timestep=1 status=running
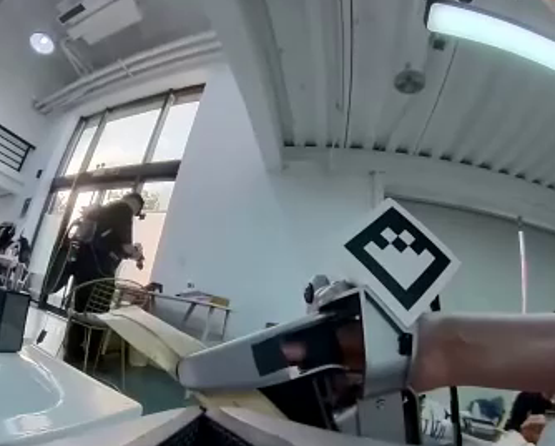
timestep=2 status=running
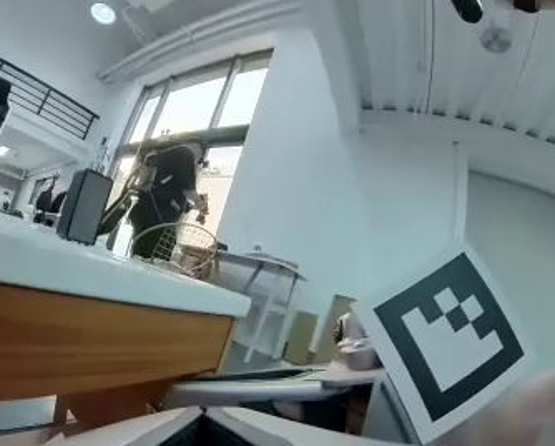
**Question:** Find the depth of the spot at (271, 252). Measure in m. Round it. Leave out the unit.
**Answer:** 2.6

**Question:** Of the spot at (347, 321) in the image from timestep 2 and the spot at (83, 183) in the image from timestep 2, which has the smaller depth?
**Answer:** spot at (347, 321) in the image from timestep 2

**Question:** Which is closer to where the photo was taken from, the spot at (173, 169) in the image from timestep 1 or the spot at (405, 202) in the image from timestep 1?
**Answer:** spot at (405, 202) in the image from timestep 1

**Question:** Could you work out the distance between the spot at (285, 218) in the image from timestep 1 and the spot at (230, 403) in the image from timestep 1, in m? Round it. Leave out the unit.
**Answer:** 2.5

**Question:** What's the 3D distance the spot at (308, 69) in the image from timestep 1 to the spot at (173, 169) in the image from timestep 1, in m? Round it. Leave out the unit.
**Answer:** 2.3

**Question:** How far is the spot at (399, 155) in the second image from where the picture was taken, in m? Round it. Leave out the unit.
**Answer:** 2.5

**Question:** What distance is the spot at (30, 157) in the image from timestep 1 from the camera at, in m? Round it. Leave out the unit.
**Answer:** 4.2

